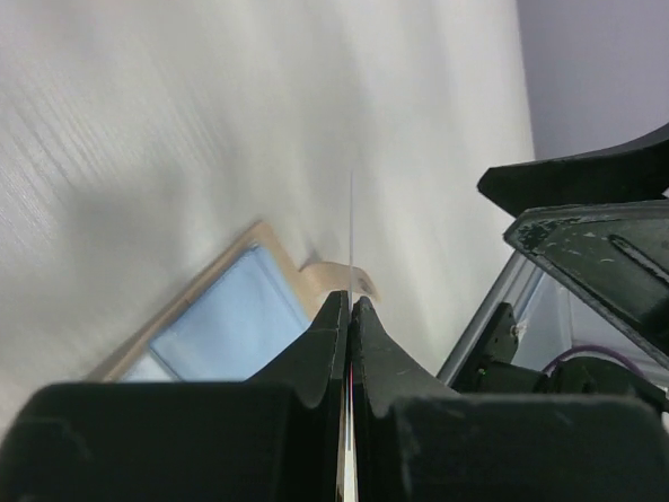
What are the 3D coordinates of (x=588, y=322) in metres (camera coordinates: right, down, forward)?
(0.390, 0.109, 0.663)

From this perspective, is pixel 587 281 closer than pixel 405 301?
Yes

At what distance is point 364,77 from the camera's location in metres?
0.281

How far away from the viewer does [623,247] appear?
15.2cm

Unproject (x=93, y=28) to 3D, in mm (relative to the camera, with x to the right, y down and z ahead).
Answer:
(-90, -83, 164)

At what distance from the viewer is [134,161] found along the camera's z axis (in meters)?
0.180

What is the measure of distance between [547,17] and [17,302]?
552 millimetres

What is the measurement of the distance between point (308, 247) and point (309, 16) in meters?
0.129

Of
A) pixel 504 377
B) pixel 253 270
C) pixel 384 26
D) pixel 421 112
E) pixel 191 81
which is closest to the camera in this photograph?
pixel 191 81

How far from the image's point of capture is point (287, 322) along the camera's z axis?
0.800 feet

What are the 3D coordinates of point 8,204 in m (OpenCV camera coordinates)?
(-0.110, -0.016, 0.150)

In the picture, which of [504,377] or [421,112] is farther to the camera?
[504,377]

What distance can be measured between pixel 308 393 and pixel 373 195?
239 mm

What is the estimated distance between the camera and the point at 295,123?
0.241 meters

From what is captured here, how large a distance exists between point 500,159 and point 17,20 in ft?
1.359

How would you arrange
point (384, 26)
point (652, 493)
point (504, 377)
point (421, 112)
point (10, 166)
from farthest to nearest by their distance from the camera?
point (504, 377) → point (421, 112) → point (384, 26) → point (10, 166) → point (652, 493)

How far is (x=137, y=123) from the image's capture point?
179 mm

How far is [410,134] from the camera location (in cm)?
32.5

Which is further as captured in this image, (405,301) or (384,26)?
(405,301)

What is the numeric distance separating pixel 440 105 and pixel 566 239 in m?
0.231

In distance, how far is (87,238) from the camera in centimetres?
16.9

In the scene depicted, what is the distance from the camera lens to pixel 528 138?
511 mm

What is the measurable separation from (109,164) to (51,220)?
0.030 m
